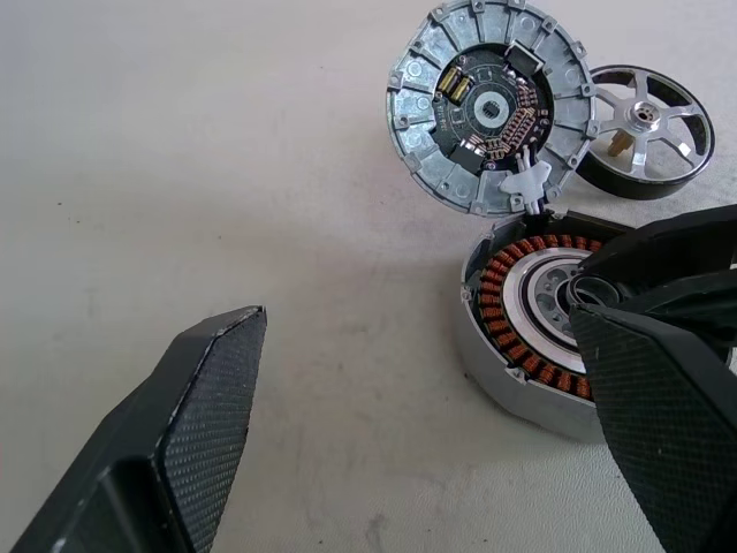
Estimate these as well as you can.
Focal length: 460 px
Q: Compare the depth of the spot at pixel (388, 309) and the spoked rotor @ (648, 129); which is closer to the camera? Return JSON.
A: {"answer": "spot at pixel (388, 309)"}
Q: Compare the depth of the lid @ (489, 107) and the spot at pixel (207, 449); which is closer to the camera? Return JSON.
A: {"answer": "spot at pixel (207, 449)"}
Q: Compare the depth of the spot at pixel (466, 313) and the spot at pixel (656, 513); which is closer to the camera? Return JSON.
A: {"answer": "spot at pixel (656, 513)"}
